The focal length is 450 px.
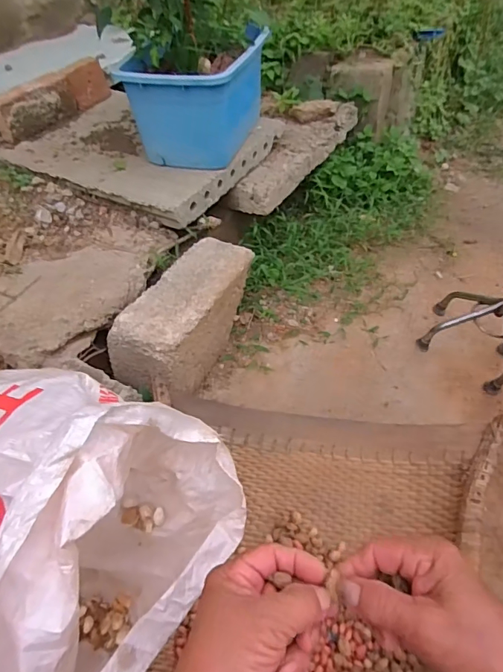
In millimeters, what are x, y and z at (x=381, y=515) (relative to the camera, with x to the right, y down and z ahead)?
(186, 258, 647)

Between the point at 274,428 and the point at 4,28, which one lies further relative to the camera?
the point at 4,28

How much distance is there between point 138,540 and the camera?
47.7 cm

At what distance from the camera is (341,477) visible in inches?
26.85

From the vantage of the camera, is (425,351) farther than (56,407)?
Yes

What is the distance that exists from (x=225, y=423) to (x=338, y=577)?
43.5 centimetres

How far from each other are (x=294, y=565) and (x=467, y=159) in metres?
1.69

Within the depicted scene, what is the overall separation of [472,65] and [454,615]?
2.13 metres

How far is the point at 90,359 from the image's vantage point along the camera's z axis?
836 millimetres

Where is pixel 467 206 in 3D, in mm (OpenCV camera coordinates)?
(688, -411, 1435)

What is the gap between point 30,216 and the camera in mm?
1027

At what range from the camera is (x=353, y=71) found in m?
1.44

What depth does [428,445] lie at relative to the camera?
0.67 m

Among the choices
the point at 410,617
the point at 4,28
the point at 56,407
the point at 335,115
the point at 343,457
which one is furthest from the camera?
the point at 4,28

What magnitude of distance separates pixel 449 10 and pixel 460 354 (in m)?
1.54

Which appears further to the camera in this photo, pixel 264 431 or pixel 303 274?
pixel 303 274

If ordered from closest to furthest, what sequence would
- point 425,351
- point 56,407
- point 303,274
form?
point 56,407 → point 425,351 → point 303,274

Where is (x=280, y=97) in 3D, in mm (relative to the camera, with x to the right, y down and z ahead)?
(89, -717, 1360)

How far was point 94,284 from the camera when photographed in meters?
0.87

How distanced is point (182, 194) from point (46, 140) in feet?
1.67

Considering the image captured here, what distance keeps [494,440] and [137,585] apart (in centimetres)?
48.9

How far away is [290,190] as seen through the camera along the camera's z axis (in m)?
1.21

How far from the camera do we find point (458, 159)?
160.6 cm
